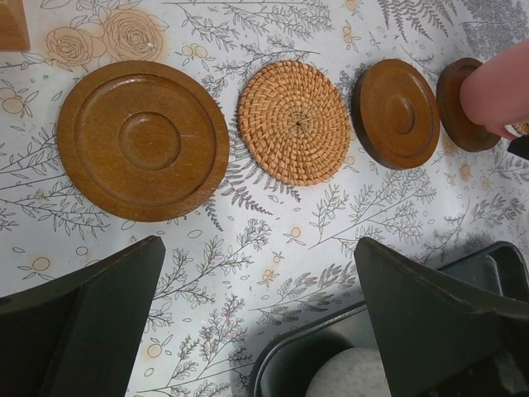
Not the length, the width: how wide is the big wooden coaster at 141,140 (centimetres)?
10.7 cm
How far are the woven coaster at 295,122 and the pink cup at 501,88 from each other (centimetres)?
21.7 cm
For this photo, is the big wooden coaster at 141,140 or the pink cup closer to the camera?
the big wooden coaster
